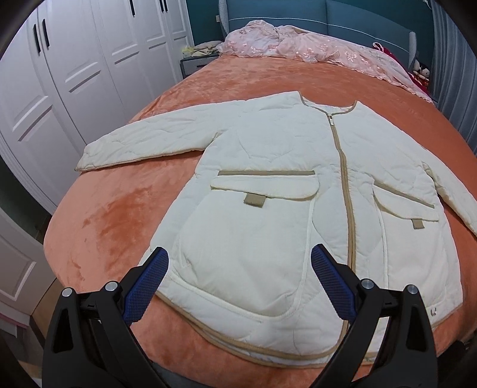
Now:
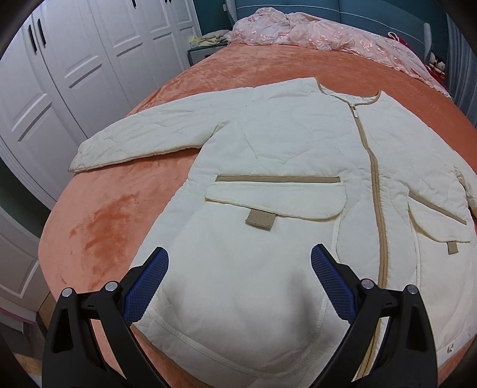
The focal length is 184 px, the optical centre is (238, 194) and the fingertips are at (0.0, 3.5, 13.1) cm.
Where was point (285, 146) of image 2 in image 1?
[272, 149]
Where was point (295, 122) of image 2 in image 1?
[280, 130]
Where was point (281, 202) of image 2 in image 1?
[270, 188]
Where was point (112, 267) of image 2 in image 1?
[130, 247]
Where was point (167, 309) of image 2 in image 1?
[186, 268]
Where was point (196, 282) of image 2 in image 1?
[208, 245]
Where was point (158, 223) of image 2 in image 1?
[171, 209]
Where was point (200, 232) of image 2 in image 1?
[209, 210]
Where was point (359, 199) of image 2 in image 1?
[330, 186]
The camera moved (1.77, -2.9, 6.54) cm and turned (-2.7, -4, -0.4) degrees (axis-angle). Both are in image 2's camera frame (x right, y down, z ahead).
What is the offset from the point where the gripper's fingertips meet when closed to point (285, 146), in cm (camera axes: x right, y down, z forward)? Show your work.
In image 1: (272, 149)
Lens distortion: small
Corrected for the turn = (272, 149) rotated by (2.7, 4, 0.4) degrees = (286, 139)
Disparity in y = 139 - 146 = -7 px, too small to triangulate
Estimated depth: about 24.9 cm
Right of the camera: about 6.7 cm
Down from the camera: about -6.7 cm
From the fingertips = (right, down, depth) - fingertips = (6.7, -6.7, 24.9) - (0.0, 3.5, 13.1) = (6.7, -10.2, 11.8) cm
Between the fingers? no
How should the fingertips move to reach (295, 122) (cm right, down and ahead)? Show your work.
In image 1: (280, 130)
Lens distortion: small
Corrected for the turn = (280, 130) rotated by (2.7, 4, 0.4) degrees = (295, 119)
Disparity in y = 119 - 122 = -3 px, too small to triangulate
Estimated depth: about 28.3 cm
Right of the camera: about 9.6 cm
Down from the camera: about -12.1 cm
From the fingertips = (right, down, depth) - fingertips = (9.6, -12.1, 28.3) - (0.0, 3.5, 13.1) = (9.6, -15.6, 15.2) cm
Between the fingers? no
